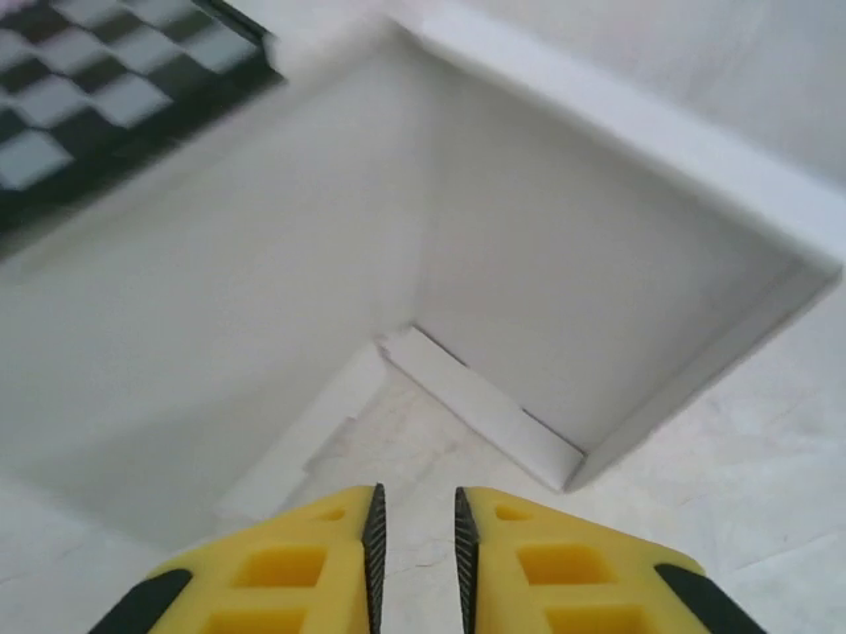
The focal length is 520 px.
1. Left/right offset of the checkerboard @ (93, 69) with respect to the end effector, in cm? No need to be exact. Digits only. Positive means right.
-24
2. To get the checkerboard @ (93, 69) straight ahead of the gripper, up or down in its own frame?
up
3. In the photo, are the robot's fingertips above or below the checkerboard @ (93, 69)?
below
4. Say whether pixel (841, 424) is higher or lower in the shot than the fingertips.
higher
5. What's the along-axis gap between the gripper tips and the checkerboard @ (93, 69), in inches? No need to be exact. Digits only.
14
